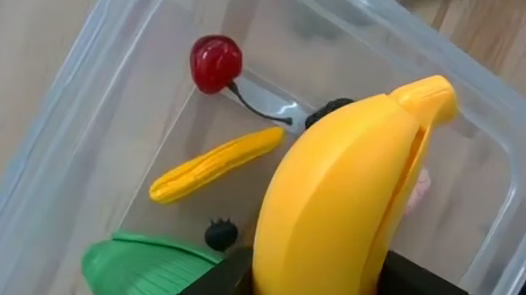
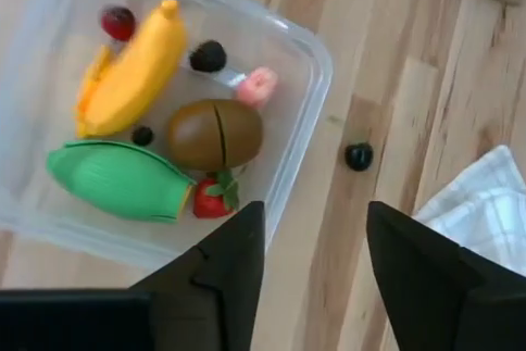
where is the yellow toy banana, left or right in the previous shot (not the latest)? Right
